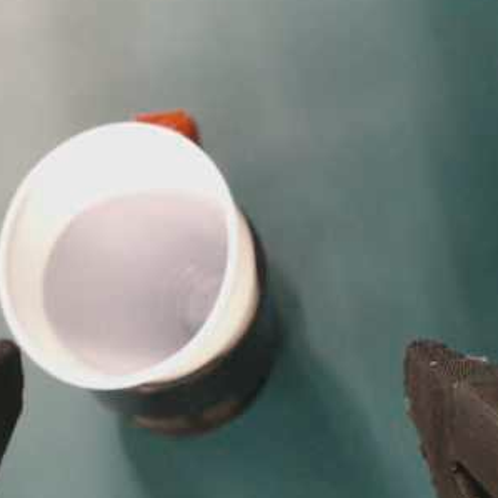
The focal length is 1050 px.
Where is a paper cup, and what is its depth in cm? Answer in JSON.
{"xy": [127, 275], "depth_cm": 35.7}
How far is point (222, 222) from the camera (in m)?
0.337
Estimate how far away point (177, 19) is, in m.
0.434
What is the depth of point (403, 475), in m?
0.357
